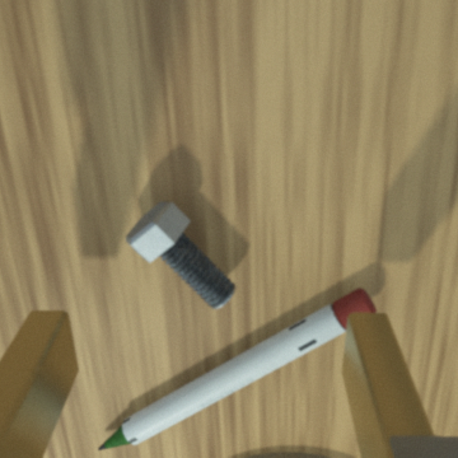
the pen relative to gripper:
Right: 0.9 cm / down: 2.2 cm / forward: 1.4 cm
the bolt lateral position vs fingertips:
Left: 0.8 cm
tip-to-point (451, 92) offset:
Right: 6.2 cm / up: 6.1 cm / forward: 2.4 cm
